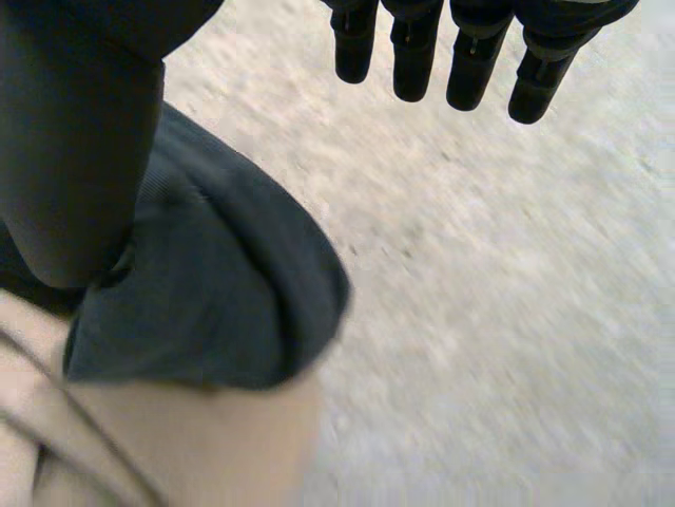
How far away does the spot at pixel (x=330, y=471) sit from the point where this was shot? Answer in a sentence. Answer: I'd say 582 mm.
How far away does the spot at pixel (x=519, y=306) sit from the point where this was shot? Answer in a sentence. Answer: I'd say 582 mm.
How far away does the spot at pixel (x=440, y=52) sit from the point where this was shot? Answer in a sentence. Answer: I'd say 564 mm.
How far away does the spot at pixel (x=597, y=252) sit from the point where this was shot? Answer in a sentence. Answer: I'd say 583 mm.
How far away does the spot at pixel (x=576, y=407) sit from the point where this was shot? Answer in a sentence. Answer: I'd say 590 mm.
